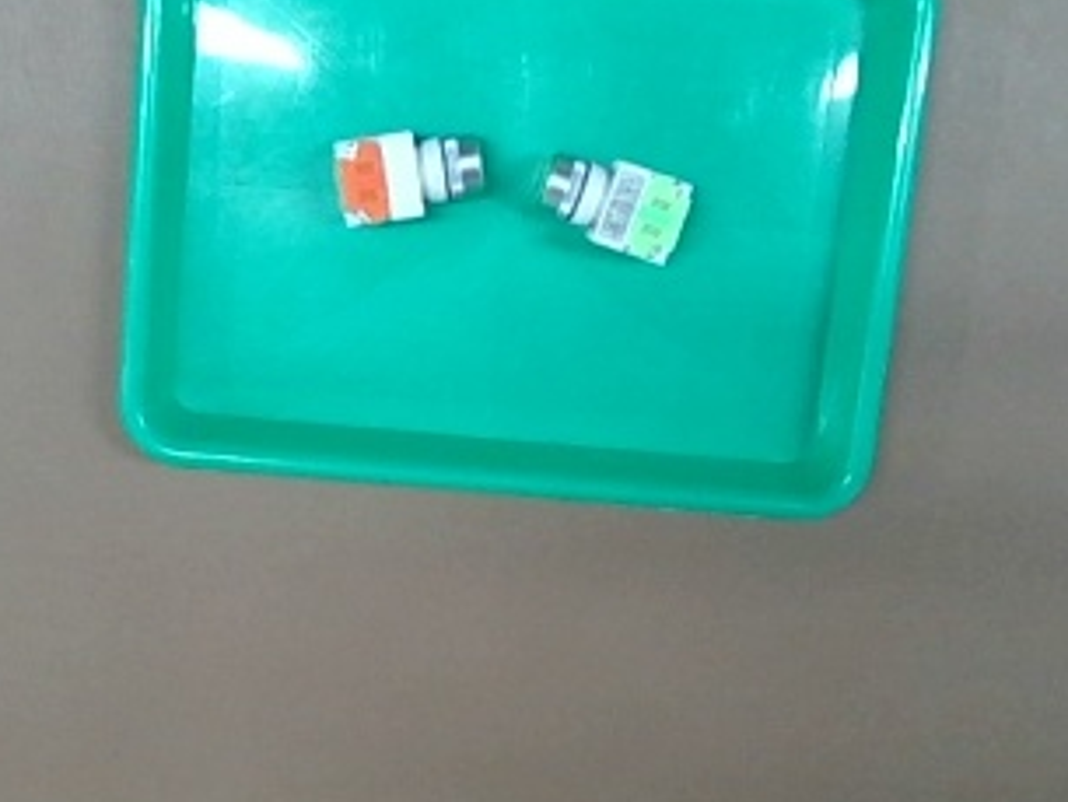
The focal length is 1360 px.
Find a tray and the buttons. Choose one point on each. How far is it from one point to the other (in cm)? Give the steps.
Tray: pixel (309, 376), depth ≈ 63.0 cm
Buttons: pixel (400, 176), depth ≈ 58.2 cm
Offset in the image plane ≈ 9.5 cm
Depth offset = 63.0 − 58.2 = 4.8 cm
Straight-line distance = √(offset in the image plane² + depth offset²) = √(9.5² + 4.8²) = 10.6 cm
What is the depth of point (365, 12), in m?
0.600
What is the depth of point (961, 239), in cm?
61.5
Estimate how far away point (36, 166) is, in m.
0.614
